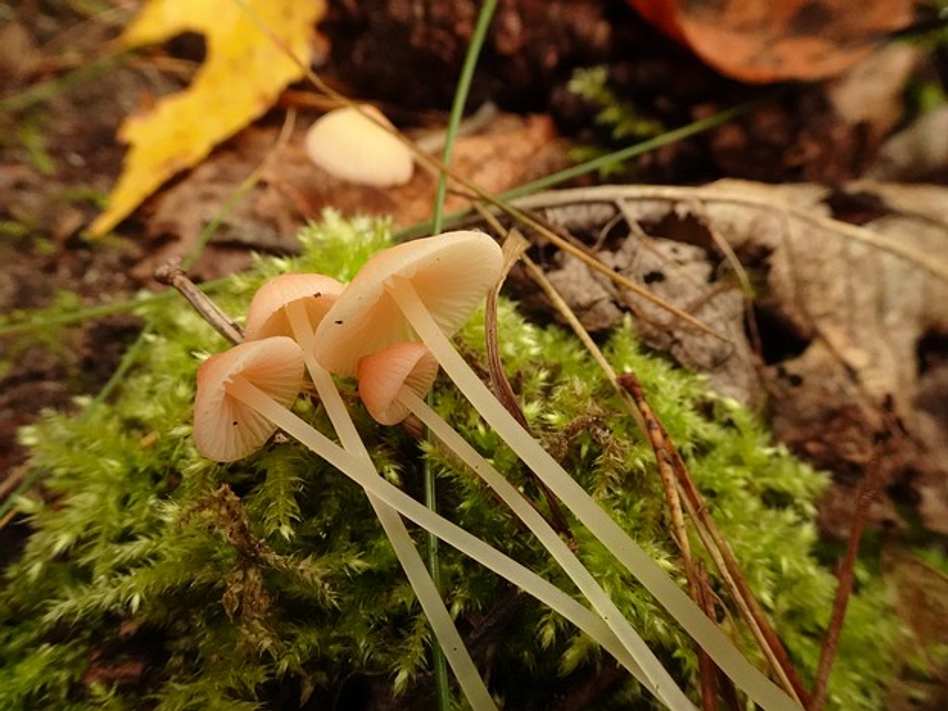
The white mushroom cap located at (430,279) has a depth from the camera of 6.4 cm.
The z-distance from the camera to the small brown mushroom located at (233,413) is 6.2 cm.
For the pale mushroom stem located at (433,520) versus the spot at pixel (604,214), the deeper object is the spot at pixel (604,214).
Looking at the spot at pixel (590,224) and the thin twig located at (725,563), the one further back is the spot at pixel (590,224).
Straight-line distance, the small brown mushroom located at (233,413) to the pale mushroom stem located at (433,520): 1.6 cm.
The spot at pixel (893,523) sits 8.1 cm from the camera.
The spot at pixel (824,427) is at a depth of 8.3 cm.
